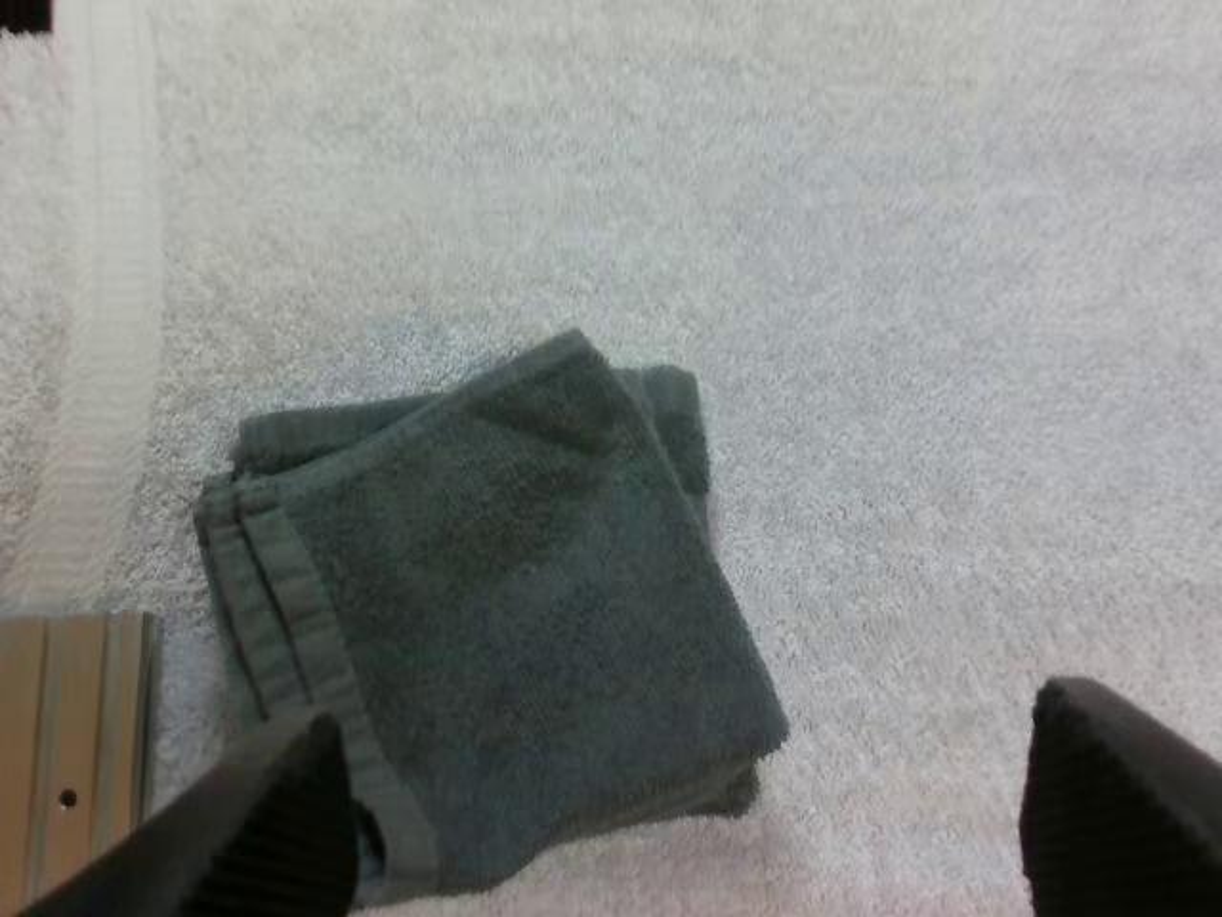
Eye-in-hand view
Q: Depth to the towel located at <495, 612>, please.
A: 356 millimetres.
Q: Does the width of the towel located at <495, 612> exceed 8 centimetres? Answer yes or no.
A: Yes.
